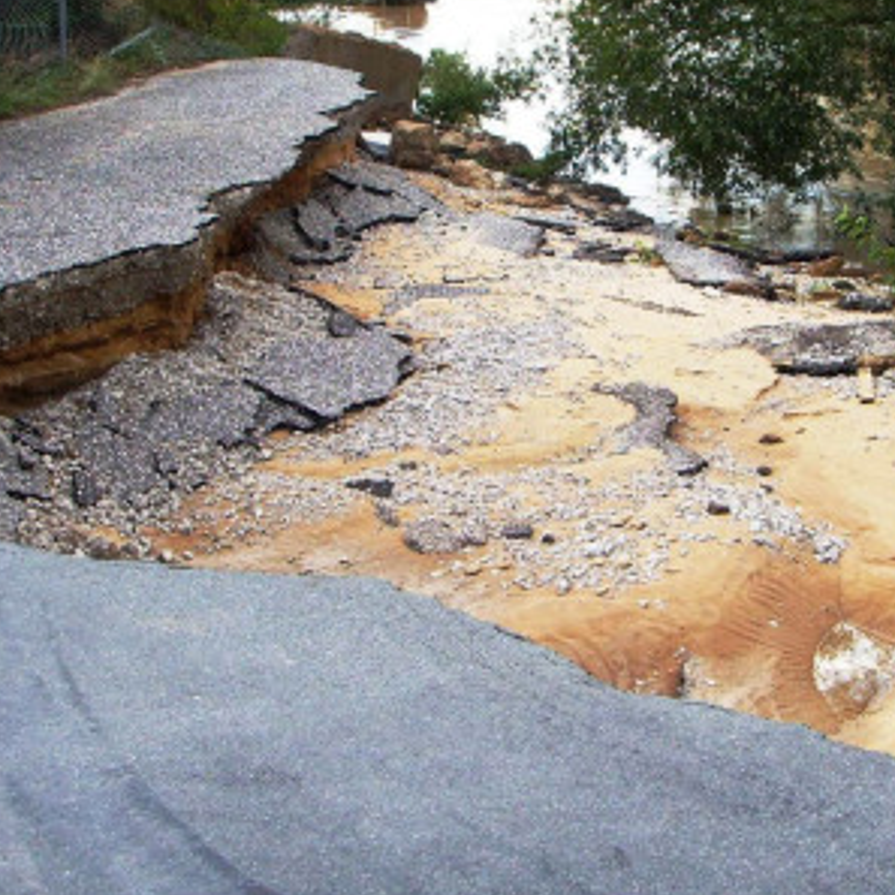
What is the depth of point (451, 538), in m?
6.355
